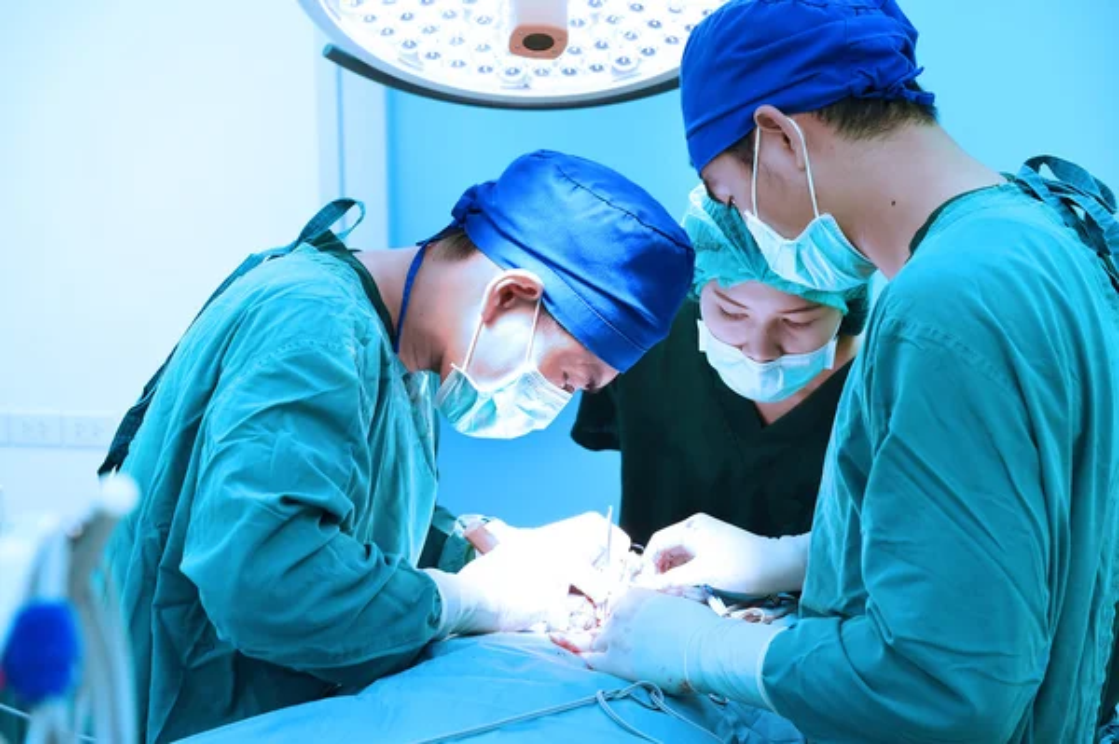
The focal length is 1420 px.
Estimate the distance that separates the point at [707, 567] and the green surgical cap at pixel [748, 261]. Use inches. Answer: 13.5 in.
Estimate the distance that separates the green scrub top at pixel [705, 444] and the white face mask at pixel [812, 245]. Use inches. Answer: 21.5 in.
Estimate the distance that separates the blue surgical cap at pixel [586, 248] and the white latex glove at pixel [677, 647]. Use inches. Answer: 15.3 in.
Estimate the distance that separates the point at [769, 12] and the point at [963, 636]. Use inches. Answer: 22.3 in.
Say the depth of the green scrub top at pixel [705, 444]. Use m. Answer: 1.800 m.
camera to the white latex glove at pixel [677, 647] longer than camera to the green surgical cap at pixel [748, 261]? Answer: No.
